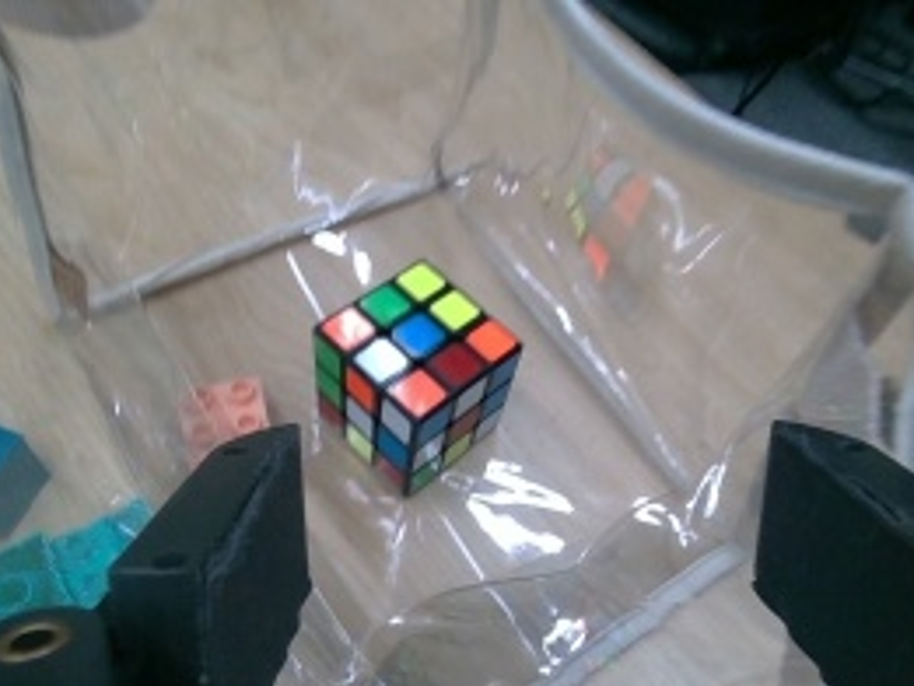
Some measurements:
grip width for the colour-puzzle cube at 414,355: 2.9 inches
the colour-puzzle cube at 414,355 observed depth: 10.8 inches
